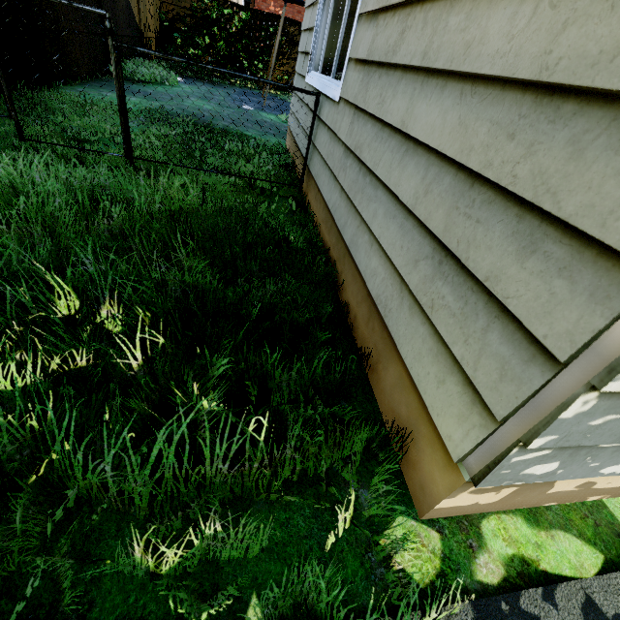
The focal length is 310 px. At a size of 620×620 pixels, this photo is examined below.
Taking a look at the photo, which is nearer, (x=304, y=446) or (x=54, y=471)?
(x=54, y=471)

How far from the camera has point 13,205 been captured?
206 centimetres

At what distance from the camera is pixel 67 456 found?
0.93 meters

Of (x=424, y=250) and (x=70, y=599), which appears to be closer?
(x=70, y=599)

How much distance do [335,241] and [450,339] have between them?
157 centimetres

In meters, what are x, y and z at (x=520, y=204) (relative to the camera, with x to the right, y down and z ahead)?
(0.59, -0.29, 0.87)

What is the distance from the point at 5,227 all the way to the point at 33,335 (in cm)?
91

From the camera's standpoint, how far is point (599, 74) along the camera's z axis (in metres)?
0.69

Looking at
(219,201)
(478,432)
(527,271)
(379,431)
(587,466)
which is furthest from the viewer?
(219,201)

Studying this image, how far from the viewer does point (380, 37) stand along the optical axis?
73.4 inches

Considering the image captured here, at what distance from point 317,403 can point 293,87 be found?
122 inches

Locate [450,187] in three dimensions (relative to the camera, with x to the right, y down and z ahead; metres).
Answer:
(0.52, -0.46, 1.15)

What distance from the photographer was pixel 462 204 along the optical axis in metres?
1.08

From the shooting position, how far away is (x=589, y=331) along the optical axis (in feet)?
2.21

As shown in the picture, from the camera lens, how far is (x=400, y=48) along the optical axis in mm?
1596

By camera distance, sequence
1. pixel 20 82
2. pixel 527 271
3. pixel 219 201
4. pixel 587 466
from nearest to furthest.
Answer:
1. pixel 527 271
2. pixel 587 466
3. pixel 219 201
4. pixel 20 82

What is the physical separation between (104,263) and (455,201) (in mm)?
1595

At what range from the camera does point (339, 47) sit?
2.84m

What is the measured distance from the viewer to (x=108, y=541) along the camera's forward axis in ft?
3.20

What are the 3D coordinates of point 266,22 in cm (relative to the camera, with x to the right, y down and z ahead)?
(-162, -1082, 1168)

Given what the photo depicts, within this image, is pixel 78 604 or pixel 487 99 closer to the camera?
pixel 78 604

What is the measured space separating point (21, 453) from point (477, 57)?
2.04 meters

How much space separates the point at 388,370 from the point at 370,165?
121 centimetres
